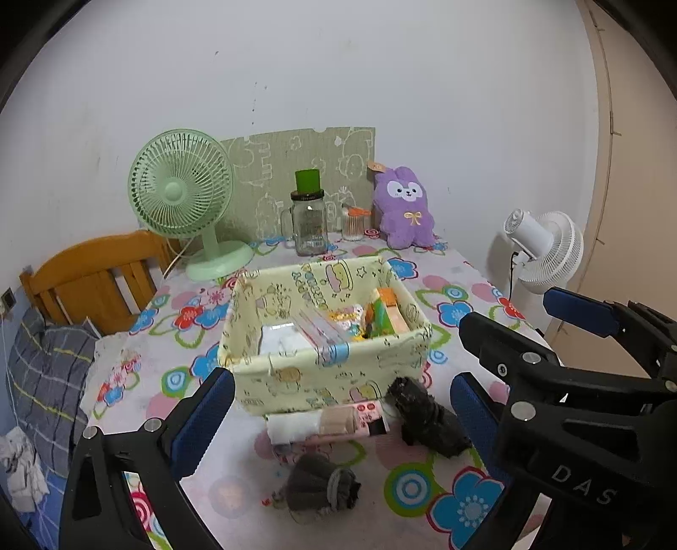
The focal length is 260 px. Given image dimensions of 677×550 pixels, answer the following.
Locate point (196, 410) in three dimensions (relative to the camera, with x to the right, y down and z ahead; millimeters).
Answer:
(-51, 40, 74)

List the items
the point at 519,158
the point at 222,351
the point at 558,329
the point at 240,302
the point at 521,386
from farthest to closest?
1. the point at 558,329
2. the point at 519,158
3. the point at 240,302
4. the point at 222,351
5. the point at 521,386

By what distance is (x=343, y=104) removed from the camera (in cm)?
51.3

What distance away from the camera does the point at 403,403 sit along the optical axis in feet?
0.734

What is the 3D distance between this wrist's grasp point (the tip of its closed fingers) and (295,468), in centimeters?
12.9

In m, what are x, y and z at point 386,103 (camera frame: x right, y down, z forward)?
(0.115, -0.487, 0.521)

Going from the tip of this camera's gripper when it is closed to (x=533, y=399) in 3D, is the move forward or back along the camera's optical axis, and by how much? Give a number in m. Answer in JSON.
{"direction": "back", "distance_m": 0.076}

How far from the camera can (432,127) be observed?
1.867 feet

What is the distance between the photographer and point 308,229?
0.532 meters

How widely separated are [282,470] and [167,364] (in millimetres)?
236

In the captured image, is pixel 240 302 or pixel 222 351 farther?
pixel 240 302

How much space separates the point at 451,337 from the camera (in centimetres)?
34.7

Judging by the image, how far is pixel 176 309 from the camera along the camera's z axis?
1.389ft

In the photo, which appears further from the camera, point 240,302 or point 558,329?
point 558,329

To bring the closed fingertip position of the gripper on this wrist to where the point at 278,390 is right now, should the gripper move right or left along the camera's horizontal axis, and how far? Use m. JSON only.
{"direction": "left", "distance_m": 0.057}

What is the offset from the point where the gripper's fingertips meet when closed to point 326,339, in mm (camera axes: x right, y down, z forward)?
(-16, 14, 156)

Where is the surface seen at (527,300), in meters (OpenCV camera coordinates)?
(0.904, 0.023, 1.032)

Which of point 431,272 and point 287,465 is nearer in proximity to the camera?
point 287,465

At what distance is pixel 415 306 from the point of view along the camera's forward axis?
0.834ft

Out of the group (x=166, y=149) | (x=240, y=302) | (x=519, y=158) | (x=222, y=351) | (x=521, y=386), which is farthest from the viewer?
(x=519, y=158)

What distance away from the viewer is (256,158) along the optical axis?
1.825 feet

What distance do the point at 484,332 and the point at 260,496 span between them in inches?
9.24

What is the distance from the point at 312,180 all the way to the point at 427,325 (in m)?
0.398

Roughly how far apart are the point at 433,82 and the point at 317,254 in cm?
57.2

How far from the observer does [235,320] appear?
10.23 inches

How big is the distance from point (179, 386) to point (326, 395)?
0.676ft

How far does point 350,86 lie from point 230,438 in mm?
724
